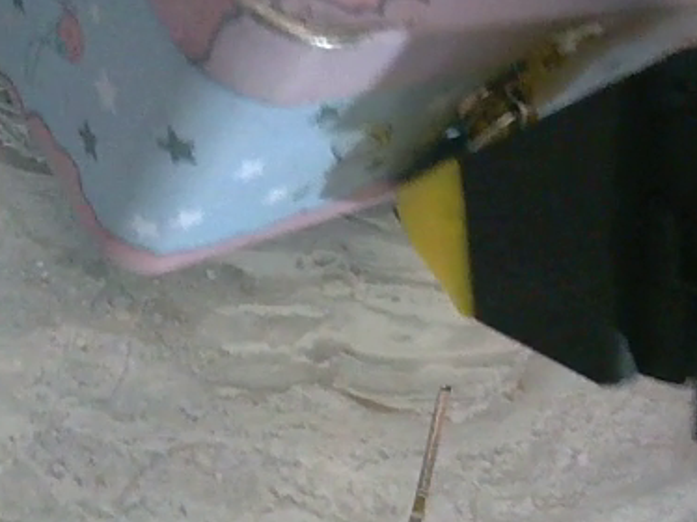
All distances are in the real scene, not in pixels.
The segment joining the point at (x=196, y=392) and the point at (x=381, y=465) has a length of 5.8 centimeters.
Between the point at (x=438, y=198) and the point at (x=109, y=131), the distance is 6.9 centimeters.
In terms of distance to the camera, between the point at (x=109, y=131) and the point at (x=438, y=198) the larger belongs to the point at (x=438, y=198).
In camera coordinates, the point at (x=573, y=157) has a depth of 13.8 centimeters.
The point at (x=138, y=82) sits 11.6 centimeters from the camera.
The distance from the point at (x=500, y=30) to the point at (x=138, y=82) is 5.8 centimeters.
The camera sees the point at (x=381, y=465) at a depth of 20.2 centimeters.
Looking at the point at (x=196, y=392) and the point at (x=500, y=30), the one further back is the point at (x=196, y=392).
